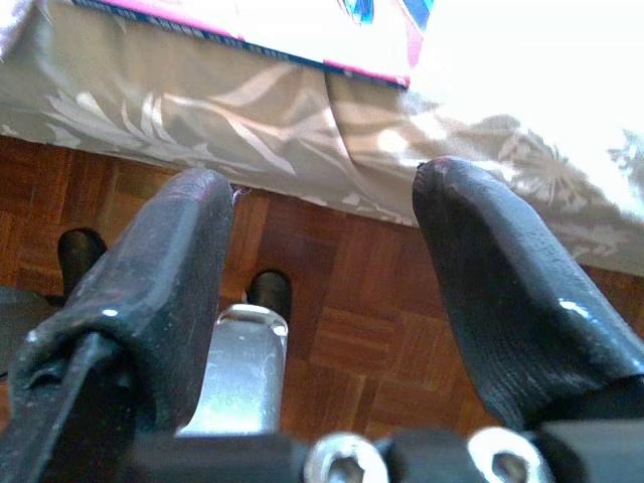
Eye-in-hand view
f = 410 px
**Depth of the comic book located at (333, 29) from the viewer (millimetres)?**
229

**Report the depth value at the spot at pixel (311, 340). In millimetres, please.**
697

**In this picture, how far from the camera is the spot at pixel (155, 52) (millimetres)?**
244

